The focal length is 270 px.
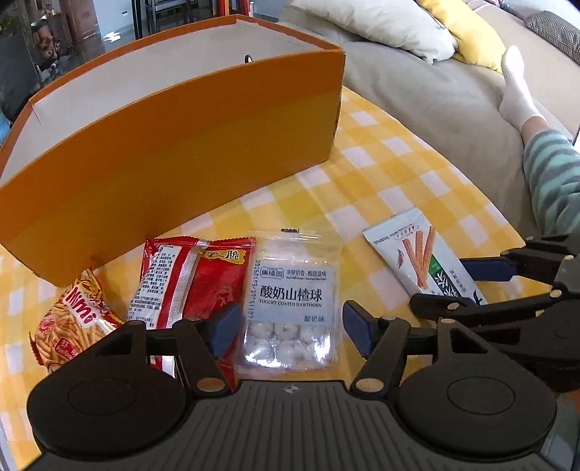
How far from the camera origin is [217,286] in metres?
0.16

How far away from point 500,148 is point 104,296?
21.65 inches

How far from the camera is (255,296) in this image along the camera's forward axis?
163mm

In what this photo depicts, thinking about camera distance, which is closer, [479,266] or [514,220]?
[479,266]

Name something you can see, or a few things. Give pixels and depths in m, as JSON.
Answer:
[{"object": "orange cardboard box", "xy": [174, 145], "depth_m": 0.153}, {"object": "yellow-and-white checked tablecloth", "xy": [381, 174], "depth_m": 0.248}, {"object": "red foil packet", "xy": [189, 283], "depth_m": 0.160}, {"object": "orange Mimi stick-snack bag", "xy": [73, 326], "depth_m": 0.123}]

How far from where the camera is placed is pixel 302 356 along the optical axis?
148 mm

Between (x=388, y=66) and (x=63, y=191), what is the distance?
586 millimetres

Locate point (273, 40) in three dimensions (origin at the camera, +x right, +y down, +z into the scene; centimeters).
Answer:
(-1.9, -21.4, 22.8)

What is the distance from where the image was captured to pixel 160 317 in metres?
0.14

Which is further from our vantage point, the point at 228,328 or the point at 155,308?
the point at 155,308

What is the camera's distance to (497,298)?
0.592 ft

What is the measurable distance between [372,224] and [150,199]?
173mm

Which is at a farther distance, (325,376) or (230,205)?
(230,205)

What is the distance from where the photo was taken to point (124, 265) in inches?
7.49

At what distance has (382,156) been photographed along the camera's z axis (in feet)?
0.86

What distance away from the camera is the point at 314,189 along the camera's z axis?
0.24m

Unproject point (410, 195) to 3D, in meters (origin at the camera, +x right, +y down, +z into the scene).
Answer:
(0.112, -0.043, 0.234)

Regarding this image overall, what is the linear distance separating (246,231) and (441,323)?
158 millimetres
